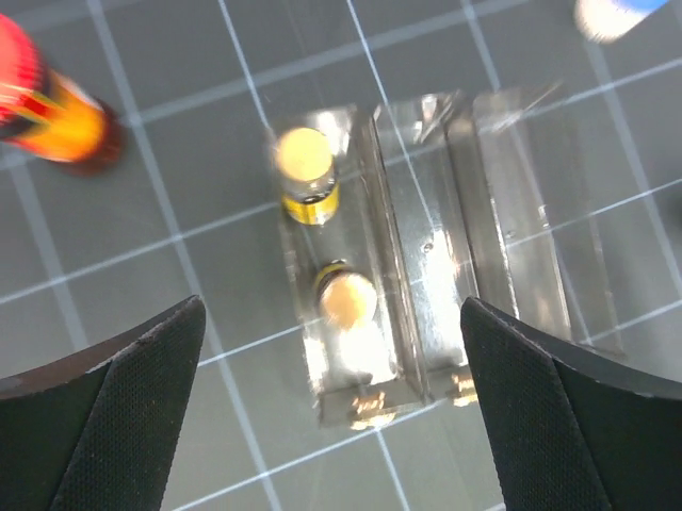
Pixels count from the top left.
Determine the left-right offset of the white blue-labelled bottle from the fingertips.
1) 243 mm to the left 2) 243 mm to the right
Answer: 2
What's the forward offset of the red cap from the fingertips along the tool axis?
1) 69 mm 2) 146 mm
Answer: 2
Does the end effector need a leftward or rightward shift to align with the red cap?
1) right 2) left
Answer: 2
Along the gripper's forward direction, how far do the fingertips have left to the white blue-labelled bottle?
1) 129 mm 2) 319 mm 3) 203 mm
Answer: 2
